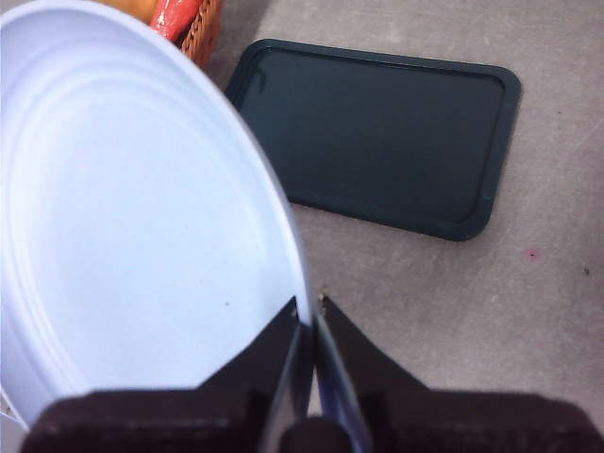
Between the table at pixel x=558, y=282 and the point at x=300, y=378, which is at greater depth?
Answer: the table at pixel x=558, y=282
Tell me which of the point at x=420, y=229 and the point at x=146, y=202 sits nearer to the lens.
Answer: the point at x=146, y=202
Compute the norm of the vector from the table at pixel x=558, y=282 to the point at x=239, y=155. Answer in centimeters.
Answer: approximately 27.2 centimeters
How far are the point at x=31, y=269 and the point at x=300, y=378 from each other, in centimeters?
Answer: approximately 15.4 centimeters
